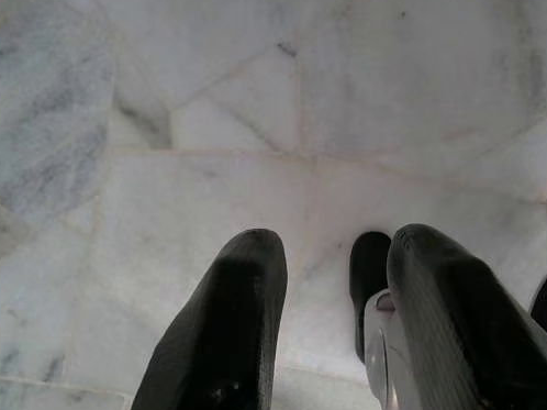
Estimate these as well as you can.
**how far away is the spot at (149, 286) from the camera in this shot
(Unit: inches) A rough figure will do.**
The camera is 28in from the spot at (149, 286).

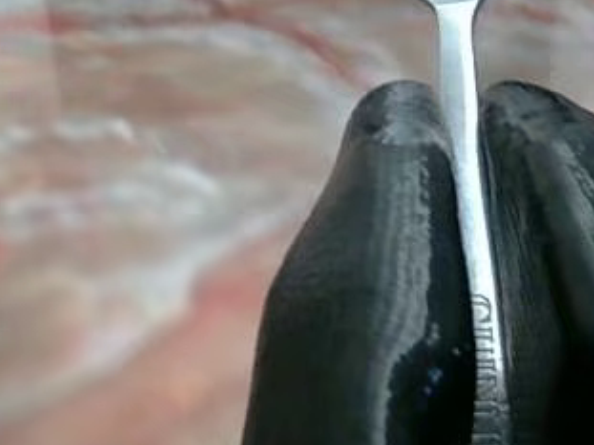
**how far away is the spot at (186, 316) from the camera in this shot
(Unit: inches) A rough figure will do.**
The camera is 10in from the spot at (186, 316).

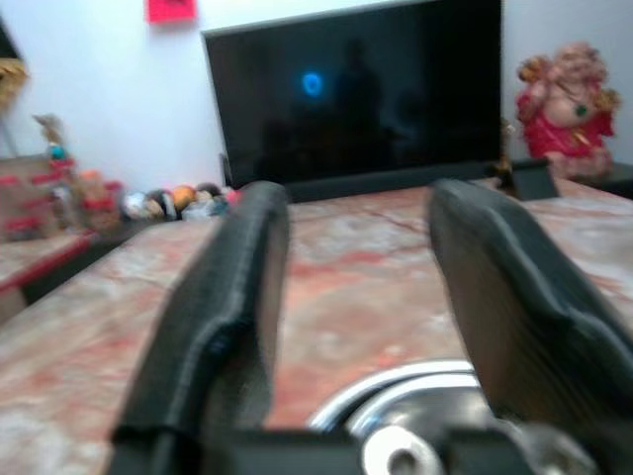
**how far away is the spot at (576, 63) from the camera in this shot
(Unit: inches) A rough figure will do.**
The camera is 56in from the spot at (576, 63).

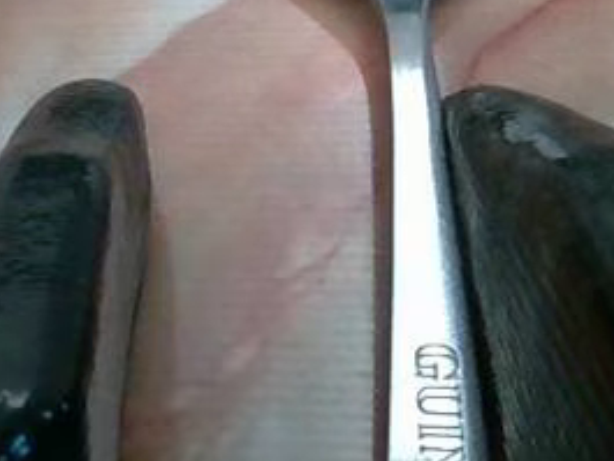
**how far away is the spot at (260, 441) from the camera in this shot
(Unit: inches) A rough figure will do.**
The camera is 4in from the spot at (260, 441).

